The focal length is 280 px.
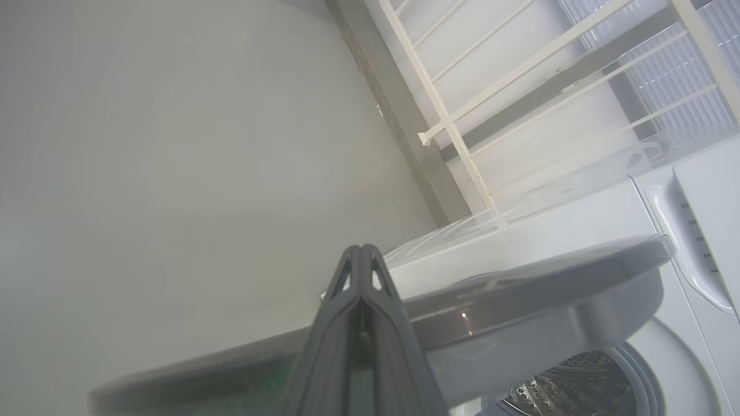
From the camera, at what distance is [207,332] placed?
556 millimetres

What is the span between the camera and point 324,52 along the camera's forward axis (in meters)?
1.16

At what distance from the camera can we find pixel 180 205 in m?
0.61

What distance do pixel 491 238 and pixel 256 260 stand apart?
0.52 m

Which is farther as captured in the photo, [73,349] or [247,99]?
[247,99]

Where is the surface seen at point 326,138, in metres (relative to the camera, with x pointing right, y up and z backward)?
(-0.143, 0.213, -0.966)

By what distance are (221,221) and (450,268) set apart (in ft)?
1.69

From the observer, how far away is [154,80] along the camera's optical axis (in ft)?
2.24

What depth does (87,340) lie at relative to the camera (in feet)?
1.45

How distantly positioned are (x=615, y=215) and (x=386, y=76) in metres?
0.99

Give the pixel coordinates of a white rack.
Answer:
(448,122)

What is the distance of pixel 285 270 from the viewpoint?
2.317 ft

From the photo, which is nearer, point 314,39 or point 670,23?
point 670,23

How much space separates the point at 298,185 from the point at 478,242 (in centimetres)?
54.4

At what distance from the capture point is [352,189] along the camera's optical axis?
95.1cm

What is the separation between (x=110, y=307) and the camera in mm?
476

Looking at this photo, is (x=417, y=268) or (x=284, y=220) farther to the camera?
(x=284, y=220)

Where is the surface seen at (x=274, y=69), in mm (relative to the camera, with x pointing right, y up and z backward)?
(-318, 444, -944)
